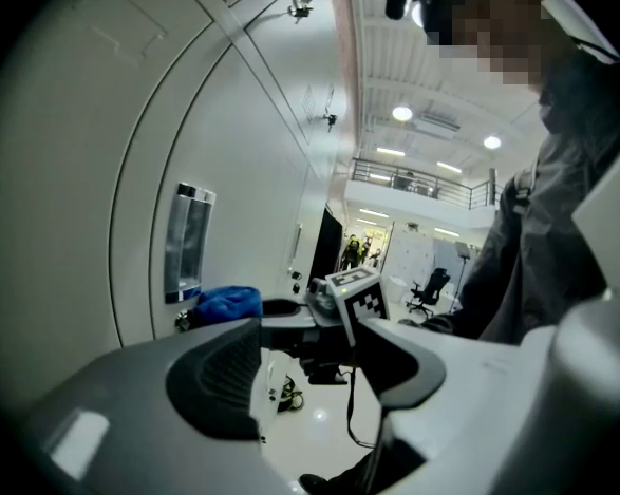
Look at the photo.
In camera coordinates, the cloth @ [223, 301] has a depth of 15.2 cm.
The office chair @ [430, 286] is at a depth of 267.2 cm.
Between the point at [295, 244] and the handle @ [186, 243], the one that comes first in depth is the handle @ [186, 243].
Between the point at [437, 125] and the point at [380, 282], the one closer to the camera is the point at [380, 282].
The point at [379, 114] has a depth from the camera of 343.9 cm.
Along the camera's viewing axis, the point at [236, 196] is 17.3 cm out.
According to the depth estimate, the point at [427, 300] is 274.2 cm from the camera.
